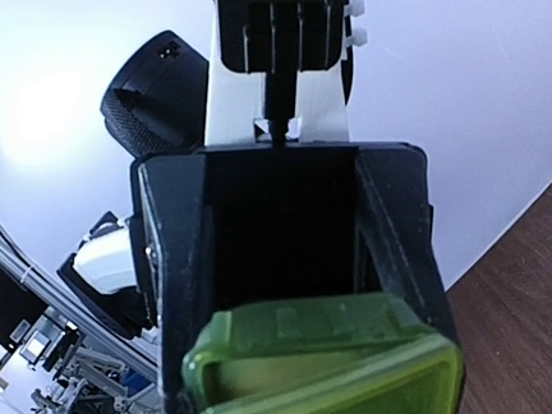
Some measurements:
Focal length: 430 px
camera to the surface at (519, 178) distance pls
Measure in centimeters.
64.3 cm

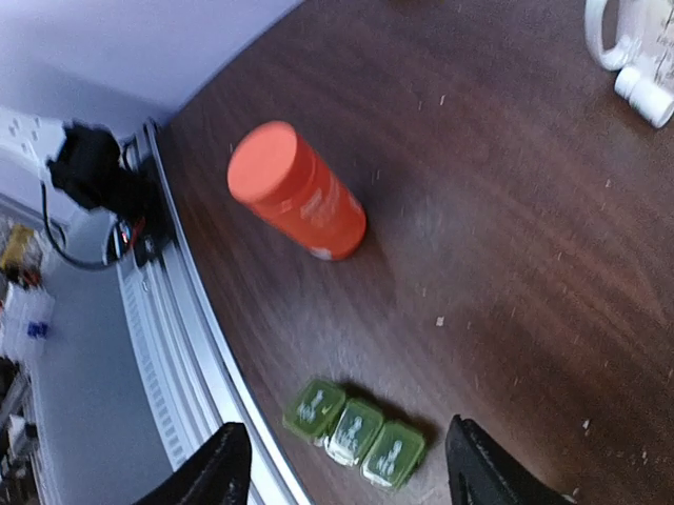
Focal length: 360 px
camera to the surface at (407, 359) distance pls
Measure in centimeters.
23.3 cm

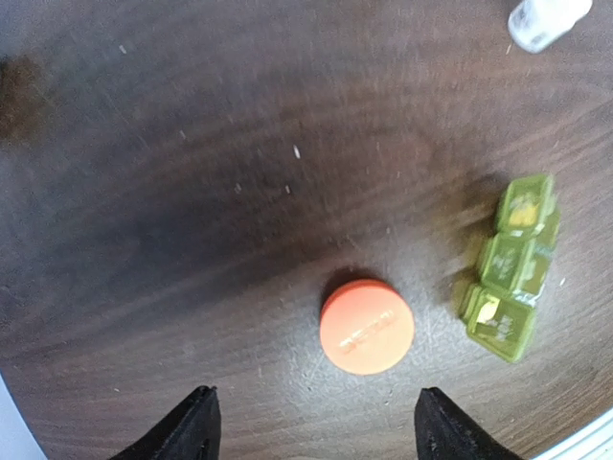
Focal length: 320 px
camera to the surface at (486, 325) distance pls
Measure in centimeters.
14.5 cm

